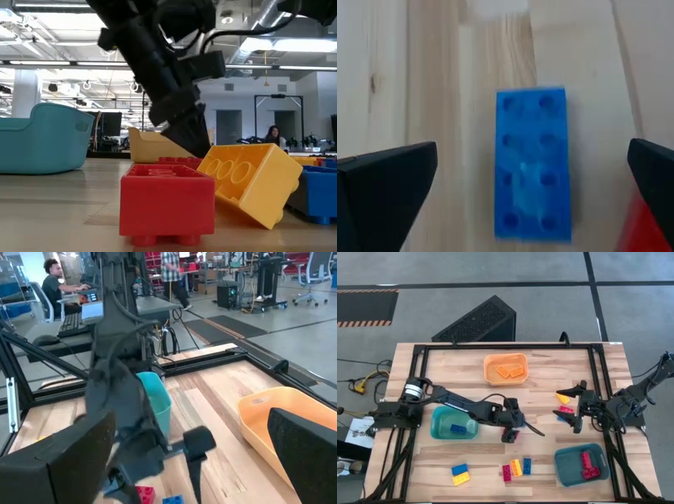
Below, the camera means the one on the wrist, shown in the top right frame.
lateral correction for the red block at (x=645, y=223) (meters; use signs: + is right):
0.049
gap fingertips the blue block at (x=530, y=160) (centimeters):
0.5
